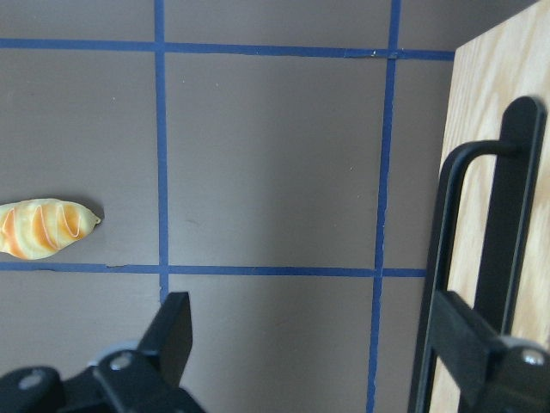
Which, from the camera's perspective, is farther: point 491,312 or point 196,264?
point 196,264

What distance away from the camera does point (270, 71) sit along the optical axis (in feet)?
1.383

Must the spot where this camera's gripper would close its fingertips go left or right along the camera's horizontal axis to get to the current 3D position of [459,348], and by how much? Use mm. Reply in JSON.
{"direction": "right", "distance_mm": 42}

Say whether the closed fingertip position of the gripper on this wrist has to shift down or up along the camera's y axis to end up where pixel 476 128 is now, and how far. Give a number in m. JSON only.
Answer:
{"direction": "up", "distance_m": 0.090}

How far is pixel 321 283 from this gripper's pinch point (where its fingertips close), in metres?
0.301

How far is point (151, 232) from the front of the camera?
1.453 feet

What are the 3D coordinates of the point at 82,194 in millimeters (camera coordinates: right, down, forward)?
(-216, -11, 435)

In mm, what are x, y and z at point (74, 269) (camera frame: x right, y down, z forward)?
(-231, 72, 446)

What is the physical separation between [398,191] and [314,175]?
9.4 centimetres

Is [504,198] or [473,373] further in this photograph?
[504,198]

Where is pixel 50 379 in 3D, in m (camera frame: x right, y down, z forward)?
(-0.054, 0.041, 0.094)

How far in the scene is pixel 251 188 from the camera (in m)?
0.438

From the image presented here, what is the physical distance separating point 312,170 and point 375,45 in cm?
14.6

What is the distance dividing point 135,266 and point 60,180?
0.401 feet

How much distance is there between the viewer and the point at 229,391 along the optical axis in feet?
1.543

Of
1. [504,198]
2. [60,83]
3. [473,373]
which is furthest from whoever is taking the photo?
[60,83]

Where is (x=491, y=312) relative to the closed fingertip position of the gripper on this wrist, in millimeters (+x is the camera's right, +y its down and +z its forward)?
(104, 21, 63)

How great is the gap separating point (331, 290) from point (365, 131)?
0.592 feet

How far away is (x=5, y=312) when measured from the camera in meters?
0.452

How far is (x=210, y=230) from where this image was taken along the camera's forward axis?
44.4 cm

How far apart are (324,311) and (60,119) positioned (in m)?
0.355

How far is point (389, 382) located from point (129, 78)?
0.447 metres

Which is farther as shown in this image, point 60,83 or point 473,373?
point 60,83

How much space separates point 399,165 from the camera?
0.437 m

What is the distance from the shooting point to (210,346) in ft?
1.516

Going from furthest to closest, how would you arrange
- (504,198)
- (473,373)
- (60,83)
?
1. (60,83)
2. (504,198)
3. (473,373)

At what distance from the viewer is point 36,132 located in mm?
425
